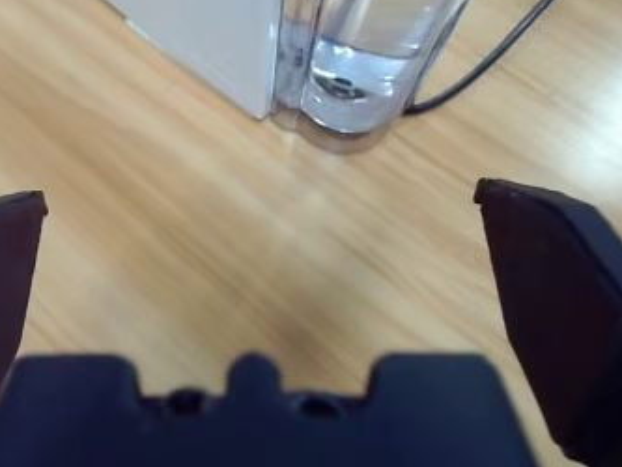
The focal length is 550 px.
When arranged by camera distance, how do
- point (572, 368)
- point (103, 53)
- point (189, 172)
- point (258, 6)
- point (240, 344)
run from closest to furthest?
point (572, 368) → point (258, 6) → point (240, 344) → point (189, 172) → point (103, 53)

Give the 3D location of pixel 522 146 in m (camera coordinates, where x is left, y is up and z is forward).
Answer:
(-0.134, 0.056, 0.370)

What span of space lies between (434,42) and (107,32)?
22.0cm

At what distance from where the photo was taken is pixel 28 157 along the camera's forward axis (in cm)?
32.2

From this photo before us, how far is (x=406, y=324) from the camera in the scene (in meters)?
0.314

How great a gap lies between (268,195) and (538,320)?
24.0cm

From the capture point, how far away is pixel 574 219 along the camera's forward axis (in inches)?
3.92

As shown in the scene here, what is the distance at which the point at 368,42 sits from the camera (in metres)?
0.263

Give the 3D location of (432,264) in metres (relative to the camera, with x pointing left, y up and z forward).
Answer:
(-0.069, -0.018, 0.330)

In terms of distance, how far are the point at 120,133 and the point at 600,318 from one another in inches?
12.06

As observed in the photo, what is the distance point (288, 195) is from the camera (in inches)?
13.18

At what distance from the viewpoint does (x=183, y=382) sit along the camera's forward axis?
28.4cm

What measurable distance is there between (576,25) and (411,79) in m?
0.185

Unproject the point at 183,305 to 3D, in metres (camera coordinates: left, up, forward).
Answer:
(0.070, -0.040, 0.300)

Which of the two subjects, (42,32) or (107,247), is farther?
(42,32)

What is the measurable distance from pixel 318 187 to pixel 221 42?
102 mm

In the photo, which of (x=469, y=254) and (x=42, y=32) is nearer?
(x=469, y=254)

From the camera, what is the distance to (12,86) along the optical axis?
0.339 m

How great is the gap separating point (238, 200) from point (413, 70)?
12.2cm

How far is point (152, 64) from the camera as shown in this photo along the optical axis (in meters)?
0.360

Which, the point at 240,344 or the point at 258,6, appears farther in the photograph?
the point at 240,344

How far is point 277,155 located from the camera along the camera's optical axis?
13.58 inches

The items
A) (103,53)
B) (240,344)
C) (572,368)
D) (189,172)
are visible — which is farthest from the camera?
(103,53)
